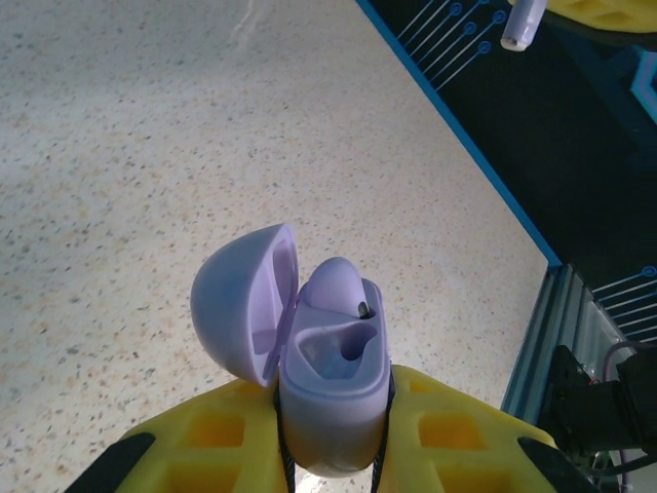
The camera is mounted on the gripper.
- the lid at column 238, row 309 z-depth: 65 millimeters
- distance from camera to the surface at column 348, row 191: 388 millimeters
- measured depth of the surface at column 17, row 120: 229 millimeters
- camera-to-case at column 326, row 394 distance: 64 millimeters
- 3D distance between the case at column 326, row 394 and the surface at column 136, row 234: 214 millimeters
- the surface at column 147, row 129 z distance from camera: 281 millimeters
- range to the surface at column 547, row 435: 62 millimeters
